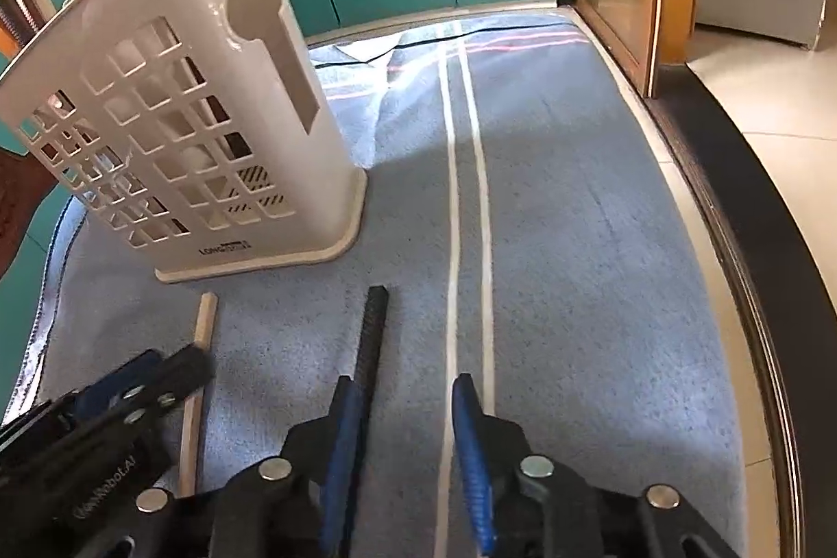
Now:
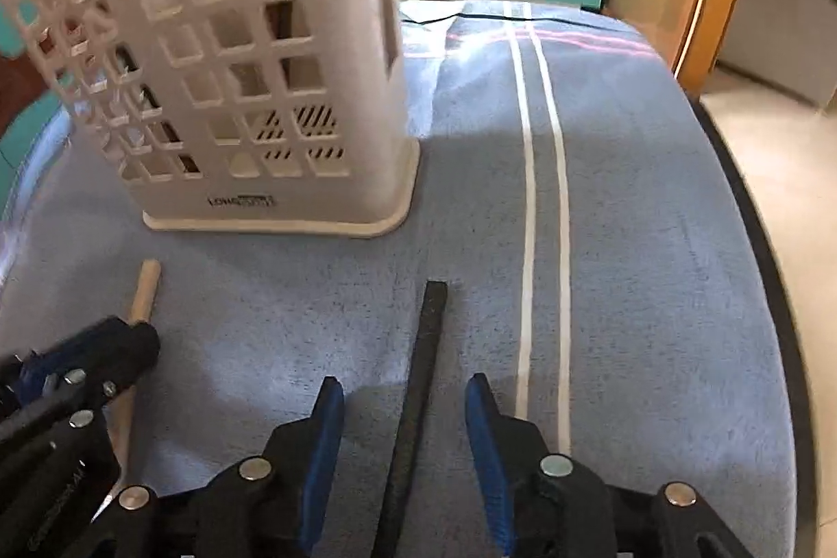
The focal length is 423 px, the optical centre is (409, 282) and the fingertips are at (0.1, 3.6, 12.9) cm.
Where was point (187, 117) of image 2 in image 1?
[166, 191]
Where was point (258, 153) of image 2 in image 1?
[223, 209]
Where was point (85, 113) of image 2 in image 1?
[92, 200]
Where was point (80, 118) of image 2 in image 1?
[89, 204]
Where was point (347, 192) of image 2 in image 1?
[298, 227]
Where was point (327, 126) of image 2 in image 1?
[266, 180]
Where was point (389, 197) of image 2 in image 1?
[335, 224]
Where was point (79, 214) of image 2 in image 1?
[102, 278]
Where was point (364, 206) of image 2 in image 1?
[315, 236]
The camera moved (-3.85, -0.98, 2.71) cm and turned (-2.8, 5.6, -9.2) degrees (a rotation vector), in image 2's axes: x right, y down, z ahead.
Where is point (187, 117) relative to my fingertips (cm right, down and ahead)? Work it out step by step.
In image 1: (166, 191)
Lens distortion: too large to triangulate
Depth by eye ≈ 12.0 cm
Right of the camera ≈ -7.4 cm
Down from the camera ≈ -5.5 cm
From the fingertips = (right, down, depth) - fingertips = (-7.4, -5.5, 12.0) - (0.1, 3.6, 12.9) = (-7.5, -9.1, -0.9) cm
Is that point where the fingertips would close? no
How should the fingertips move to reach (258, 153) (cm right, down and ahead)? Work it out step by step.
In image 1: (223, 209)
Lens distortion: too large to triangulate
Depth by eye ≈ 13.2 cm
Right of the camera ≈ -5.1 cm
Down from the camera ≈ -4.4 cm
From the fingertips = (right, down, depth) - fingertips = (-5.1, -4.4, 13.2) - (0.1, 3.6, 12.9) = (-5.2, -8.0, 0.3) cm
Is that point where the fingertips would close? no
